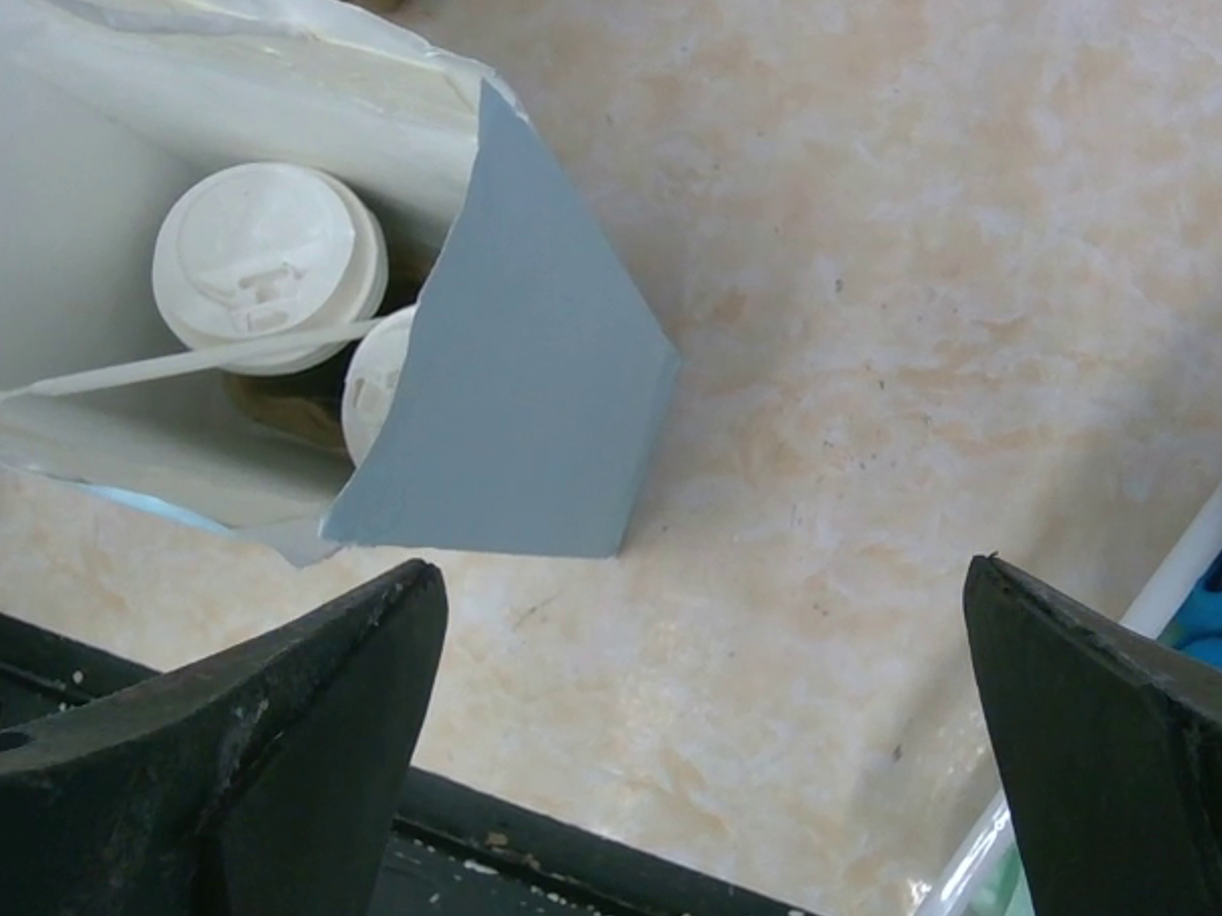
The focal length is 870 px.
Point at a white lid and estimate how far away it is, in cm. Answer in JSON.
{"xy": [379, 357], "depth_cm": 32.4}
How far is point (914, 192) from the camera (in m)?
0.45
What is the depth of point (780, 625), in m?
0.44
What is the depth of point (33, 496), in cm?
49.2
